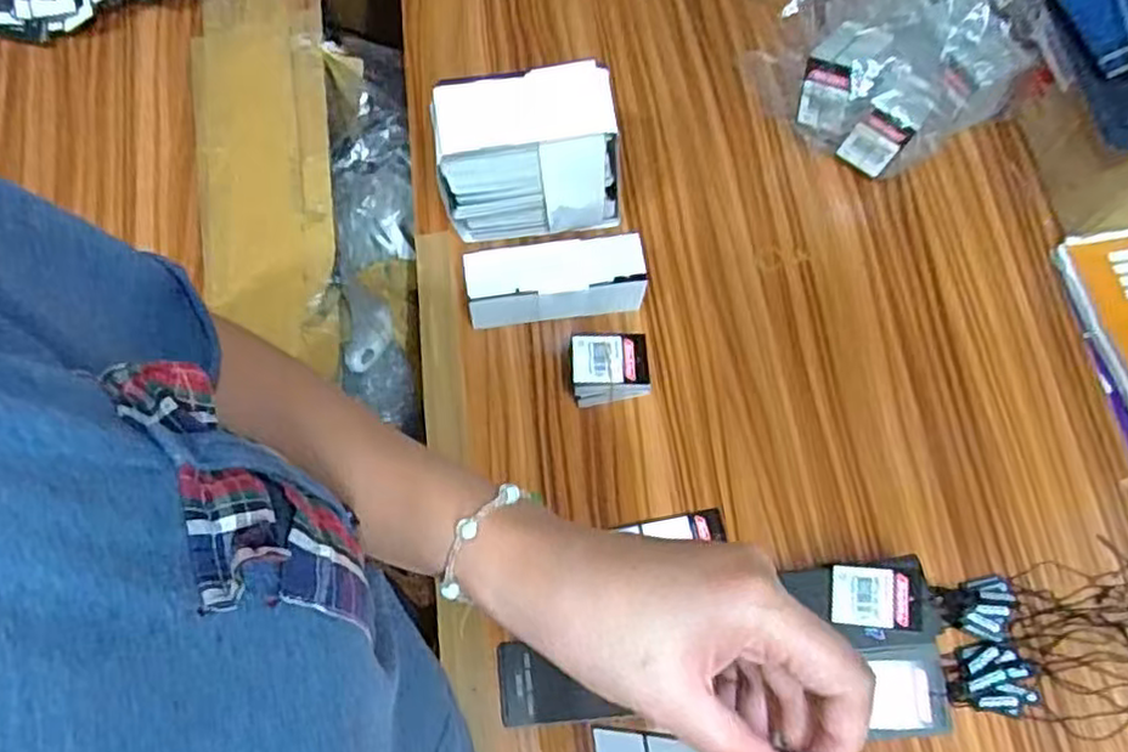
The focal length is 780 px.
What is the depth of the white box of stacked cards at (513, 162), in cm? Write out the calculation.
Edges: (435, 151), (618, 151)
Physical span ≈ 12.6 cm
Apparent span = 618 - 435 = 183 px
Depth = focal length * physical span / apparent span = 780 * 12.6 / 183 = 53.7 cm
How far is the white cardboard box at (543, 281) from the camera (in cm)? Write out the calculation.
Edges: (465, 292), (647, 271)
Physical span ≈ 12.7 cm
Apparent span = sqrt((647 - 465)^2 + (292 - 271)^2) = 183 px
Depth = focal length * physical span / apparent span = 780 * 12.7 / 183 = 54.1 cm
